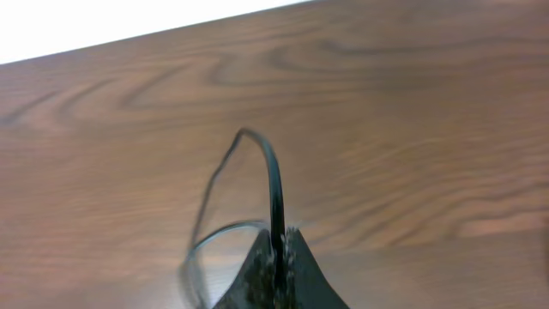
- Next, the distance between the spot at pixel <506, 242> and the spot at pixel <383, 117>. [cm]
- Around 20.5 centimeters, point to point.
- I need to know: is the spot at pixel <399, 124> over 30 centimeters from the camera? True or false?
- True.
- Of the spot at pixel <506, 242> and the spot at pixel <409, 25>, is the latter farther from the camera? True or false?
- True.
- Estimate the distance that separates the spot at pixel <211, 81> and the spot at pixel <440, 124>. [cm]
- roughly 31.4 centimeters
- The spot at pixel <211, 81> is how far from the camera in cm?
- It's 39.9 centimeters away.
